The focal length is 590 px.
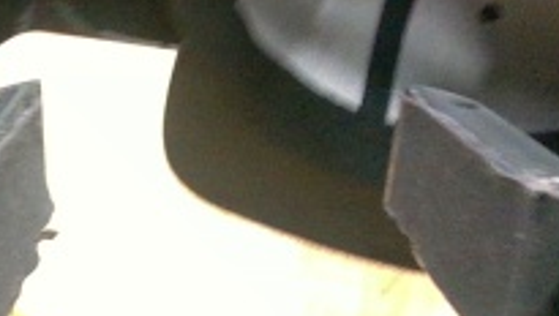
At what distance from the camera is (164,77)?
582 mm

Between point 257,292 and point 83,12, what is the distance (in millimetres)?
1436

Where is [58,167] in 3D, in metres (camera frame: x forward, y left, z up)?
(0.464, 0.181, -0.009)

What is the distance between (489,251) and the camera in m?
0.09

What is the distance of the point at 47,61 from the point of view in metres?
0.61

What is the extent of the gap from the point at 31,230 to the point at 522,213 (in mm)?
69

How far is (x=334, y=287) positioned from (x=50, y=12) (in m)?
1.41

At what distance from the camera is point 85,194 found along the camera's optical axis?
0.44 m

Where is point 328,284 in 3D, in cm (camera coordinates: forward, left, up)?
(37.8, -2.7, -7.6)

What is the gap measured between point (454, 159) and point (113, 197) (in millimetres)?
377

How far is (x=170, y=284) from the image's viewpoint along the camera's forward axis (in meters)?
0.37

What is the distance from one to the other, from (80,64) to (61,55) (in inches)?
1.36

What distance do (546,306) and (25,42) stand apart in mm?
677

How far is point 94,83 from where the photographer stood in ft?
1.88

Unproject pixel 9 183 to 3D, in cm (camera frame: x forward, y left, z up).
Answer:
(7.9, 3.8, -0.4)

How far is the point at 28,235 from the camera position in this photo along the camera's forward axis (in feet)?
0.29

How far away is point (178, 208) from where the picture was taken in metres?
0.43

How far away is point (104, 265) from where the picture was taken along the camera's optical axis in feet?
1.26
